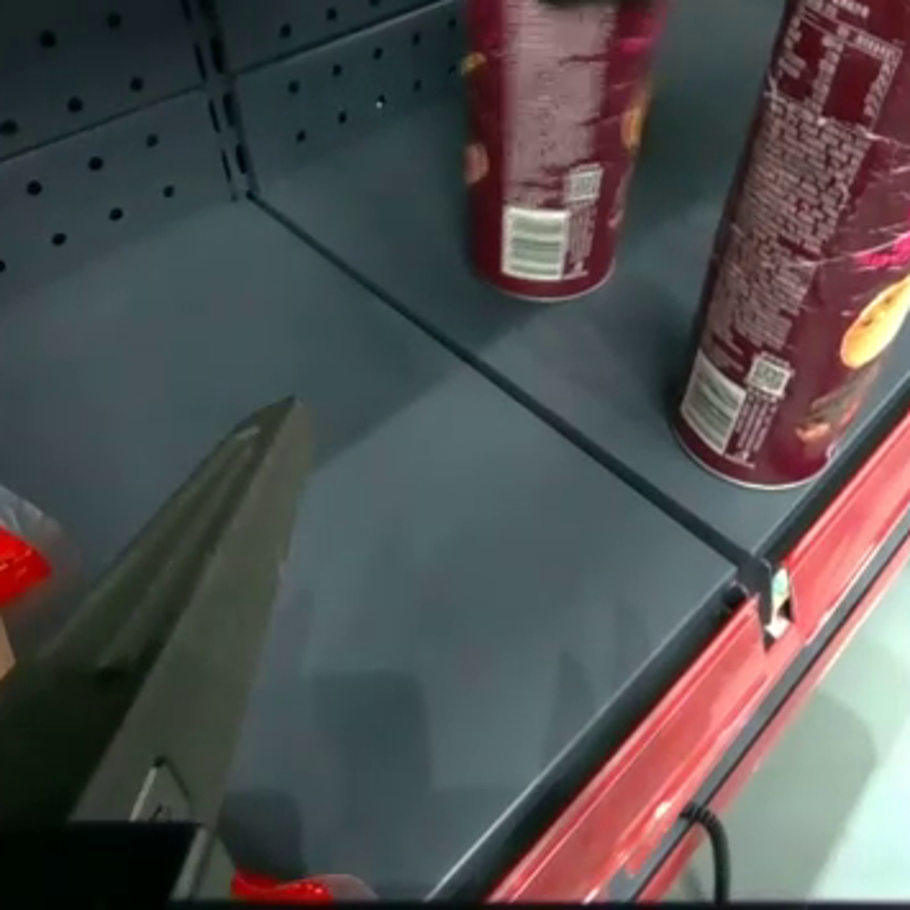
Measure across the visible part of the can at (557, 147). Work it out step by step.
Actual size ≈ 6.4 cm
Edge pixels: (467, 147), (637, 147)
Apparent size = 637 − 467 = 170 px
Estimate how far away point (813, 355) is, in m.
0.26
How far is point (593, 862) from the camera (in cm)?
25.1
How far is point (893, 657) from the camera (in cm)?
131.8
